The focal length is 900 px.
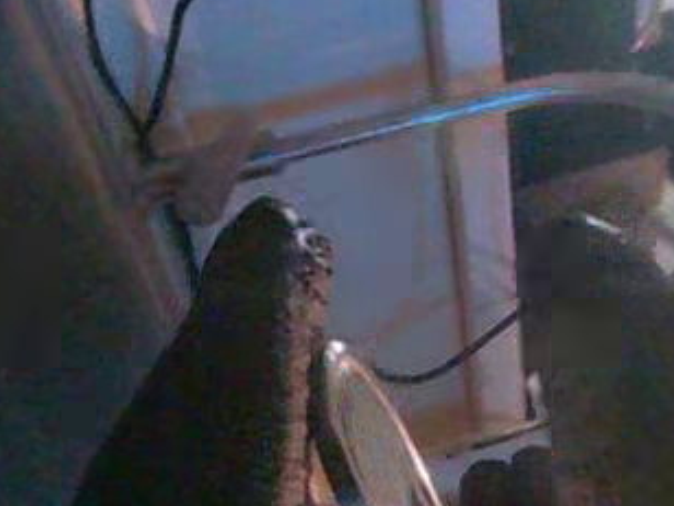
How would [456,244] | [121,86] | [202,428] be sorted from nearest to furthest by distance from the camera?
1. [202,428]
2. [121,86]
3. [456,244]

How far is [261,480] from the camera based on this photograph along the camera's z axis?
65 mm

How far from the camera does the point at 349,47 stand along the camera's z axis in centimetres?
51.5

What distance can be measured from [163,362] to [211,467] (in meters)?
0.013

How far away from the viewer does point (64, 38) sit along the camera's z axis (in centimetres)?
39.9

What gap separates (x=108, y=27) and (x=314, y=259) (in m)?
0.415

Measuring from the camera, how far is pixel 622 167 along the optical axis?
0.710 metres

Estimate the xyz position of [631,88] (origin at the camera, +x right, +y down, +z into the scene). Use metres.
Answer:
(0.152, -0.085, 0.449)

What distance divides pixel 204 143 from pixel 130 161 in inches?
2.45

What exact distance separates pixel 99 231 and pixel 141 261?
0.032m

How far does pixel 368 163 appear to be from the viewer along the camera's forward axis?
588 millimetres

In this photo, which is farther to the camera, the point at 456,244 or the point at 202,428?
the point at 456,244

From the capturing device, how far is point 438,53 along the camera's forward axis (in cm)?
52.6

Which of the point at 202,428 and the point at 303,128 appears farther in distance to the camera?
the point at 303,128

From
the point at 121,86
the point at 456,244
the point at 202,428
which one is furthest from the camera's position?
the point at 456,244

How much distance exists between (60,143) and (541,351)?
37.8cm

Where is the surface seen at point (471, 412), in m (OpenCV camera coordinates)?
(0.115, 0.136, 0.766)

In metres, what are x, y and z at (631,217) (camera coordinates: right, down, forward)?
(0.247, -0.030, 0.737)

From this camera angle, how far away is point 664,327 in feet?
0.253

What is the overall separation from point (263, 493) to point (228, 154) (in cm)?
40.6

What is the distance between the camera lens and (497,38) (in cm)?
52.6

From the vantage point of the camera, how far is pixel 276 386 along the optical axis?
0.238 feet
